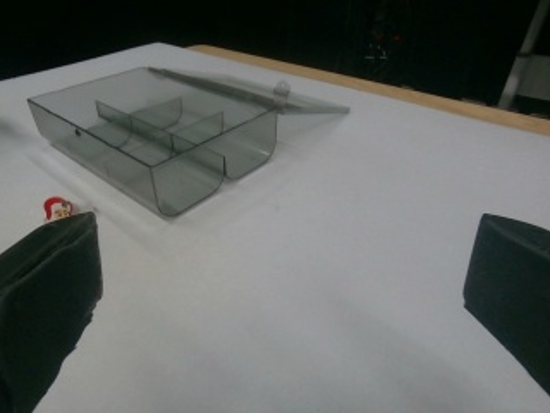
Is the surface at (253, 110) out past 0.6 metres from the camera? No.
